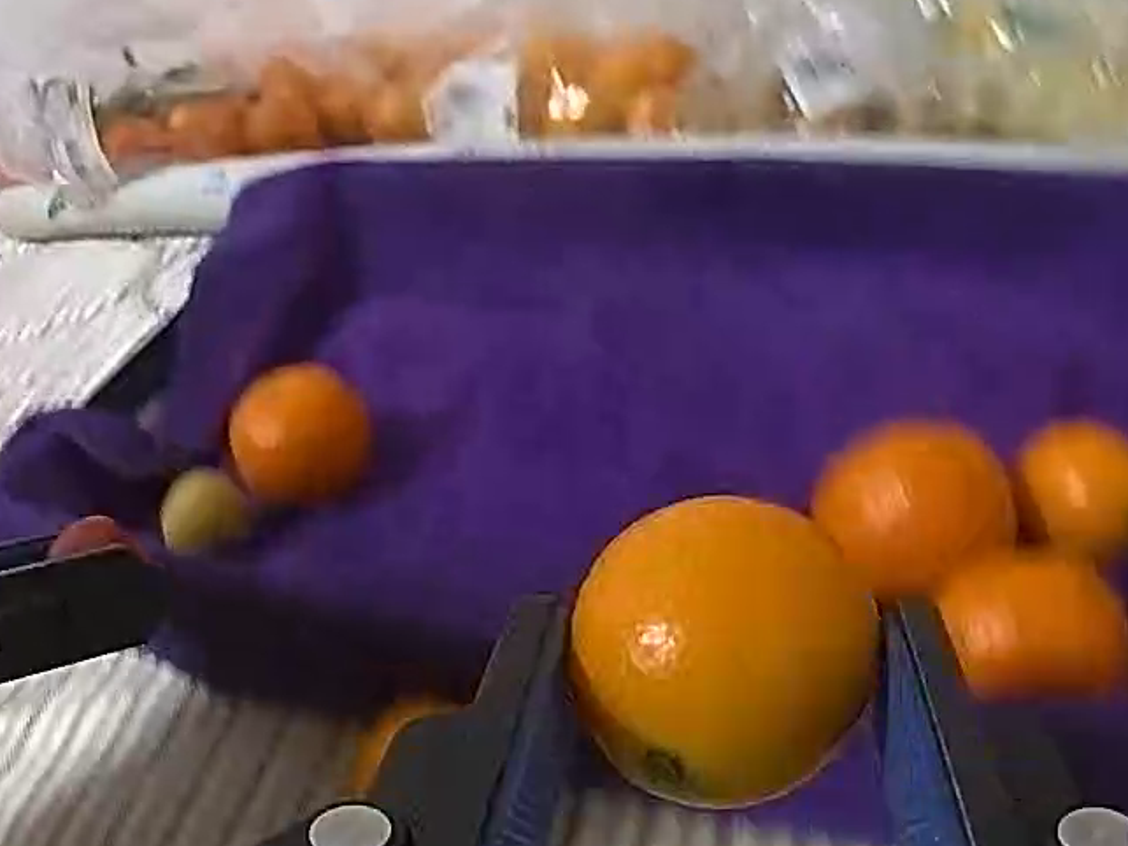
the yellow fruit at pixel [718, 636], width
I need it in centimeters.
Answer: 3.2 centimeters
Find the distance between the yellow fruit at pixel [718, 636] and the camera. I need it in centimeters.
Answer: 10.4 centimeters
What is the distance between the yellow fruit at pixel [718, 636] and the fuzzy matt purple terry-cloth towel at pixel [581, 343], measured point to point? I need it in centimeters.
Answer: 24.2 centimeters
